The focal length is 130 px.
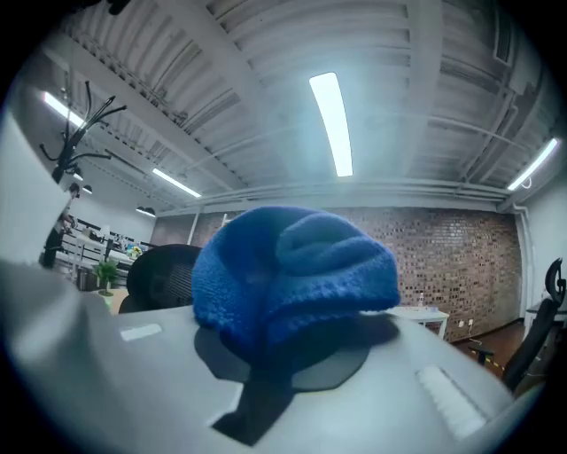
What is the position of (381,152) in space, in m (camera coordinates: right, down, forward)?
(1.453, -1.096, 1.621)

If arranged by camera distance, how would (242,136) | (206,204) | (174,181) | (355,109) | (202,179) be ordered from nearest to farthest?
(355,109) < (242,136) < (174,181) < (202,179) < (206,204)

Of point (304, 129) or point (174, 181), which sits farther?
point (174, 181)

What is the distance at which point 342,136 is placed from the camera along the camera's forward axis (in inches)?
40.82

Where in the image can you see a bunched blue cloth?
(292, 267)

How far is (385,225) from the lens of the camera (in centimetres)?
189.8

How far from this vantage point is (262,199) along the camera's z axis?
314.5cm

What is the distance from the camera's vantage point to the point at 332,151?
1.24 metres

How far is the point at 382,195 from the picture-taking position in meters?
2.02

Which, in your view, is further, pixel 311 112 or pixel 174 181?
pixel 174 181

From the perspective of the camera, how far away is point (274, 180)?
9.771 ft

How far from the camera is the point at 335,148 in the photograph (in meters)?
1.20

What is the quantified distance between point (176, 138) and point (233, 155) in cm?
107.3

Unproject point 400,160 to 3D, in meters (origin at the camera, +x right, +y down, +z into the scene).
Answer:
(1.672, -0.920, 1.467)

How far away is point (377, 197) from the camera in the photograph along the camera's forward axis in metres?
2.05

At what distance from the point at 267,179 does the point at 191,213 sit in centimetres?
303.4

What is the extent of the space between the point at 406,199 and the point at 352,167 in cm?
138.6

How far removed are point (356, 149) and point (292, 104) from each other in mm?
1118
